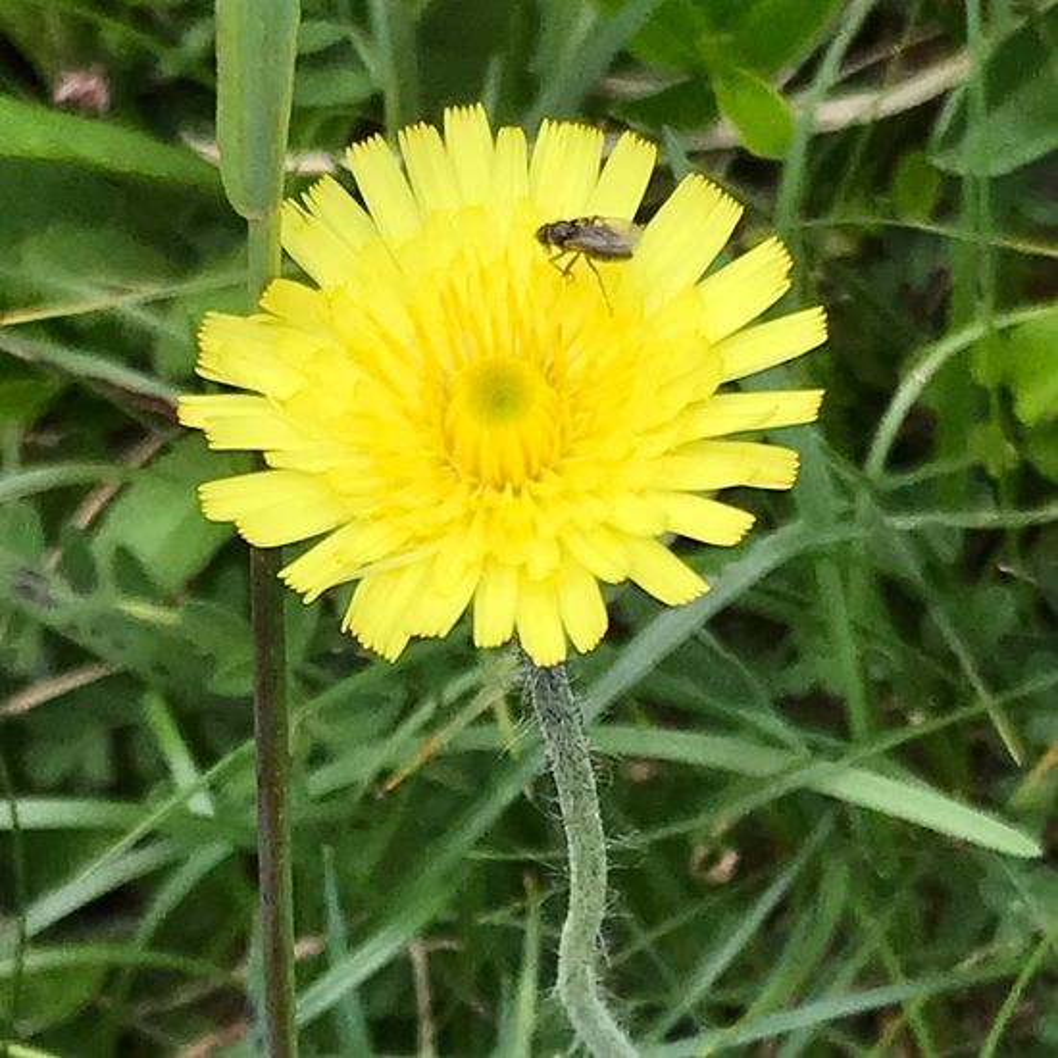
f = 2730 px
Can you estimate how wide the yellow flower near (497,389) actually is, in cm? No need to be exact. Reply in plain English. The physical width of the yellow flower near (497,389) comes out to 3 centimetres.
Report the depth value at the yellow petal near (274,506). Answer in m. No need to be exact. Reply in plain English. The yellow petal near (274,506) is at a depth of 0.12 metres.
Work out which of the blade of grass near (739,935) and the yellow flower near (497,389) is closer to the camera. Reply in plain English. Depth-wise, of the blade of grass near (739,935) and the yellow flower near (497,389), the nearer is the yellow flower.
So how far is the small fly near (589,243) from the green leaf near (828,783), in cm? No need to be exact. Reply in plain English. The distance from the small fly near (589,243) to the green leaf near (828,783) is 3 centimetres.
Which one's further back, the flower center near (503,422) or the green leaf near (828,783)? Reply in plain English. Out of the flower center near (503,422) and the green leaf near (828,783), the one further from the camera is the green leaf.
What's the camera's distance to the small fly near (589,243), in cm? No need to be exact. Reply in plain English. The distance from the camera to the small fly near (589,243) is 12 centimetres.
